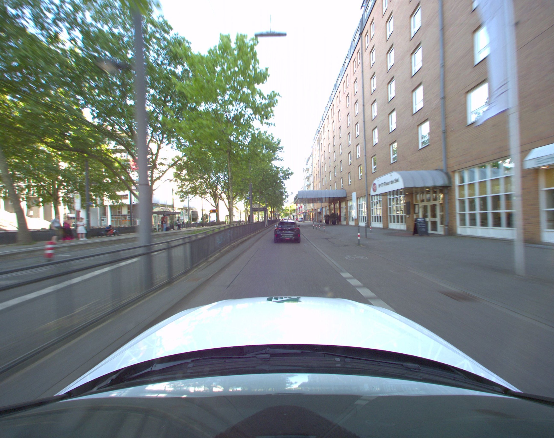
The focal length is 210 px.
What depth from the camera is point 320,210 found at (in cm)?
5113

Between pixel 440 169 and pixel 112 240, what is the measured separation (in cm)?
2226

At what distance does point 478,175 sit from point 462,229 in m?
3.34

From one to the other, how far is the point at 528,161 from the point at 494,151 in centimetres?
191

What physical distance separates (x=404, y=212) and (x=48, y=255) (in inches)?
843

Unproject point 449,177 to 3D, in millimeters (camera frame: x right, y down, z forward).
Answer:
(9900, -2313, 12162)

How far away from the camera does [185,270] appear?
17.1 feet

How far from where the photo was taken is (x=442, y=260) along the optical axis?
6.55 m

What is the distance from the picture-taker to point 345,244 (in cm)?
1108

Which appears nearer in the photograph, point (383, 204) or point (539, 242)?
point (539, 242)

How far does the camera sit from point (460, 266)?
5.78 metres

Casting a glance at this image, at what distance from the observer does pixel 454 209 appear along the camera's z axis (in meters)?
12.1

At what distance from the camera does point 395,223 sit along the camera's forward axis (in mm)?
18887

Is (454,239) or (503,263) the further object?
(454,239)

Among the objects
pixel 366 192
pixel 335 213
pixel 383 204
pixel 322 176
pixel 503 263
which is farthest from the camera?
pixel 322 176

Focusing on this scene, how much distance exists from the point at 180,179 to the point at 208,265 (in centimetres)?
3831

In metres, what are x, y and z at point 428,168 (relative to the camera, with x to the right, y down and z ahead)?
(10.02, -3.27, 14.05)

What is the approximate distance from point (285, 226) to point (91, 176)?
3510 centimetres

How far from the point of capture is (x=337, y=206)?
38.0 metres

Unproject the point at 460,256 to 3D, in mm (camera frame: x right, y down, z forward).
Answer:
(5921, 1262, 6853)

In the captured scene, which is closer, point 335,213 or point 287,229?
point 287,229

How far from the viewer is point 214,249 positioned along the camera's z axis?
24.3ft

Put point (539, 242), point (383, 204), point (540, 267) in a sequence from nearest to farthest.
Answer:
point (540, 267)
point (539, 242)
point (383, 204)
